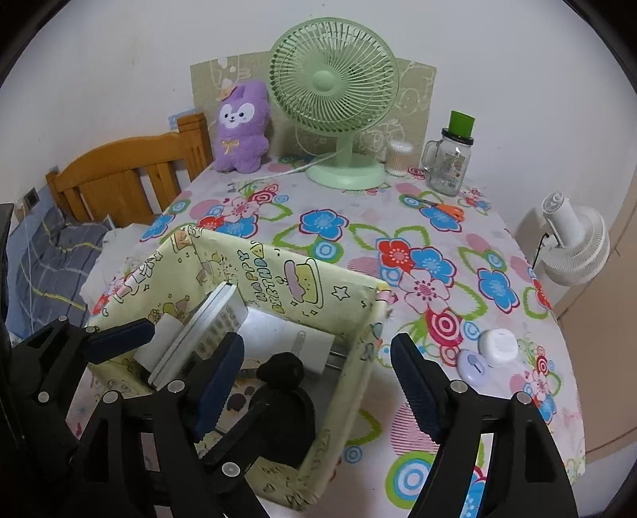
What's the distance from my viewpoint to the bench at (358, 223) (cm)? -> around 37.7 cm
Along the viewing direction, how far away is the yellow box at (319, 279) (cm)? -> around 18.2 cm
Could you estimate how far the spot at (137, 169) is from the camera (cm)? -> around 59.1 cm
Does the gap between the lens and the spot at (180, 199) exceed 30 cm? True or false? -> true
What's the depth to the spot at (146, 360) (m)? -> around 0.162 m
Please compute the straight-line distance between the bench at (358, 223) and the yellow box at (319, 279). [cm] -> around 22.0 cm
